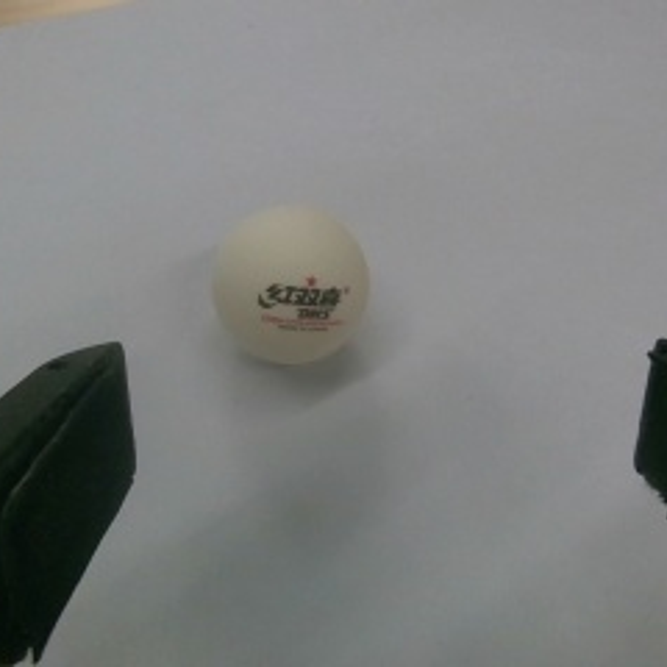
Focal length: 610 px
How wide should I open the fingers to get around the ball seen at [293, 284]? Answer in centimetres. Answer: roughly 4 centimetres
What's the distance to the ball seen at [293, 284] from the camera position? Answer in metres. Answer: roughly 0.14 metres
